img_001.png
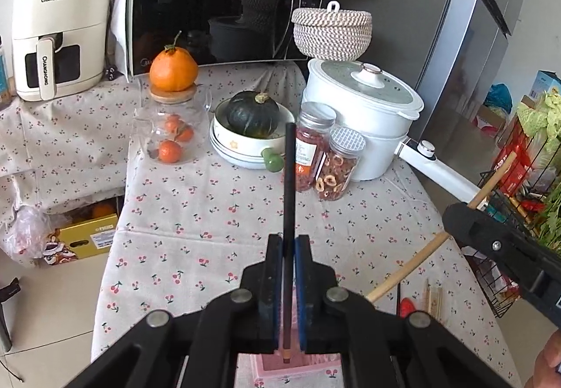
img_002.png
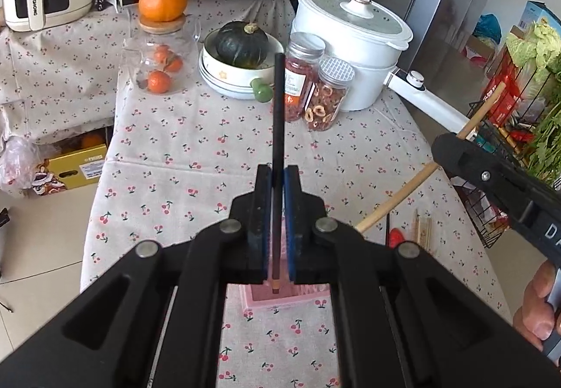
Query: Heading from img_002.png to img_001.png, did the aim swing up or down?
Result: up
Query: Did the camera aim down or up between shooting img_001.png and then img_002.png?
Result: down
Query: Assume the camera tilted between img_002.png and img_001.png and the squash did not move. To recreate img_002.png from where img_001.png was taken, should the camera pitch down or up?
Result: down
